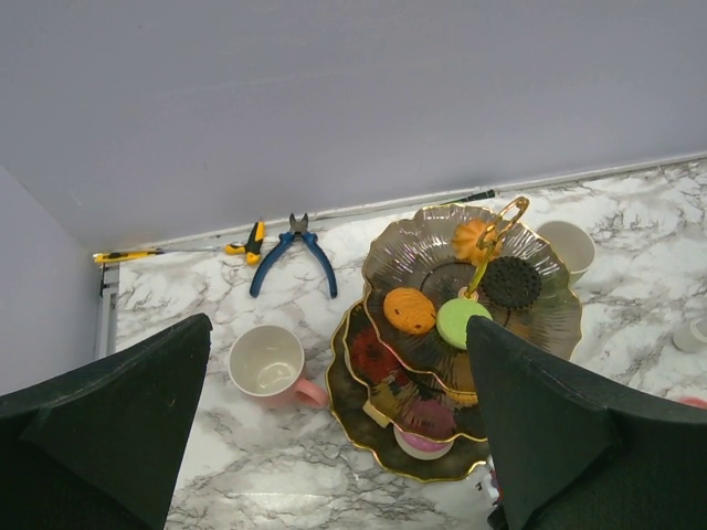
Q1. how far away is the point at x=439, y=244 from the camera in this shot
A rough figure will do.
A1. 15 in

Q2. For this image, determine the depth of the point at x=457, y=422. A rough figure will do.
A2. 20 in

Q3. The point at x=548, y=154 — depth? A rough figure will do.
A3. 27 in

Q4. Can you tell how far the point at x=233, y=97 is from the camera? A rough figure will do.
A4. 20 in

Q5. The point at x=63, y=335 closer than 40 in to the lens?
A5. yes

